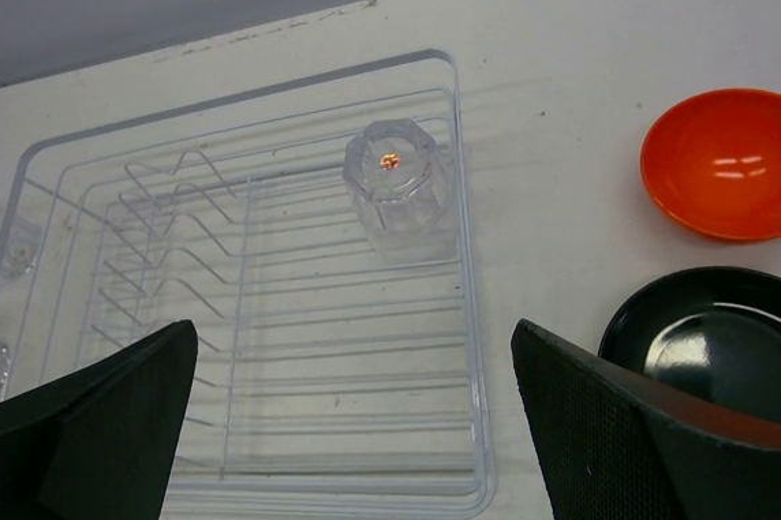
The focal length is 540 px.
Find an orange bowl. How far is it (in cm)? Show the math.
Position in the image: (713, 152)
Edge pixels: (710, 92), (710, 235)
Size in pixels = 235 − 92 = 143 px
Actual size ≈ 10.0 cm
Distance = focal length × actual size / size in pixels = 540 × 10.0 / 143 = 37.8 cm
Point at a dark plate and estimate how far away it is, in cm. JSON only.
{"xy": [701, 330], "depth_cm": 34.8}
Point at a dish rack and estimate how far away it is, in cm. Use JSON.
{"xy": [205, 213], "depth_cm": 53.7}
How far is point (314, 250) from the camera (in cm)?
47.9
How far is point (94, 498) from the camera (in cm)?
9.3
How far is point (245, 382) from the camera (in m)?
0.453
